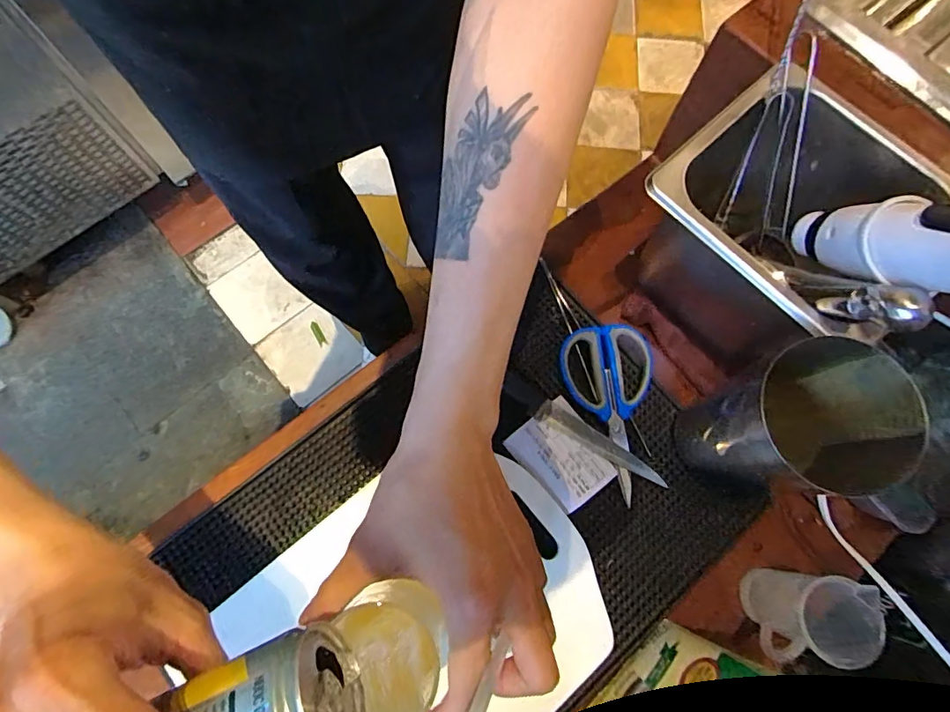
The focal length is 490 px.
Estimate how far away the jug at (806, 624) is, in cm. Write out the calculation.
Edges: (743, 610), (885, 621)
True size ≈ 10.2 cm
Size in the image = sqrt((885 - 743)^2 + (621 - 610)^2) = 142 px
Depth = focal length * true size / size in the image = 490 * 10.2 / 142 = 35.2 cm
